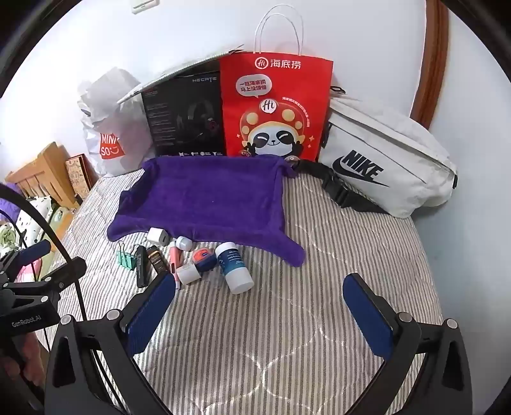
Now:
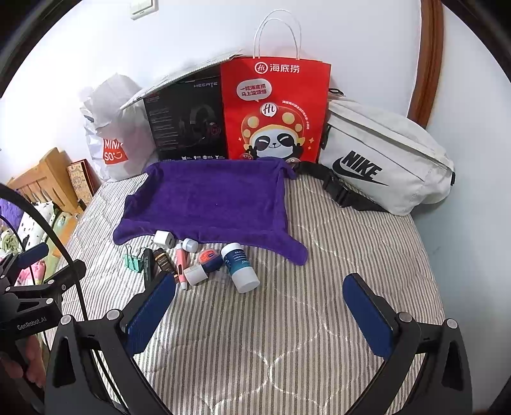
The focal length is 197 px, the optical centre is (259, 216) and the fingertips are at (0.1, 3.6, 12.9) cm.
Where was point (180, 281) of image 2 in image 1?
[175, 281]
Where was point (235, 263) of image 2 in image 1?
[229, 263]
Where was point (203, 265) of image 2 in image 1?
[196, 264]
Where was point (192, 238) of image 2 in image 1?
[186, 236]
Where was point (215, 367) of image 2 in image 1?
[206, 369]
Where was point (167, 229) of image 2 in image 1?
[161, 226]
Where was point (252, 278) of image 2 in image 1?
[246, 279]
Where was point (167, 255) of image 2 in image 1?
[161, 253]
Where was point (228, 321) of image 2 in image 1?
[220, 323]
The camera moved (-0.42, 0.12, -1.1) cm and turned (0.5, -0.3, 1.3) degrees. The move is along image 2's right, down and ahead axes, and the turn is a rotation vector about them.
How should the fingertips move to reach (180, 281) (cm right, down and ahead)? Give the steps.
Same point in image 1: (175, 281)
Lens distortion: too large to triangulate
Estimated depth: about 28.8 cm
Right of the camera: about -12.8 cm
Down from the camera: about 10.5 cm
Offset = (right, down, depth) - fingertips = (-12.8, 10.5, 28.8) - (0.1, 3.6, 12.9) = (-12.9, 6.9, 15.9) cm
Is that point where the fingertips would close? no
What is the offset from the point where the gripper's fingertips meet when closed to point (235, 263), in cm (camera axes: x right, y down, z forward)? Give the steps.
Same point in image 1: (229, 263)
Lens distortion: small
With the camera's turn undone = (229, 263) rotated by (-0.5, 0.3, -1.3) degrees = (231, 265)
Parallax in x = 231 - 235 = -4 px, too small to triangulate
Estimated depth: about 28.7 cm
Right of the camera: about -3.6 cm
Down from the camera: about 7.0 cm
Offset = (right, down, depth) - fingertips = (-3.6, 7.0, 28.7) - (0.1, 3.6, 12.9) = (-3.7, 3.4, 15.8) cm
Is that point where the fingertips would close? no
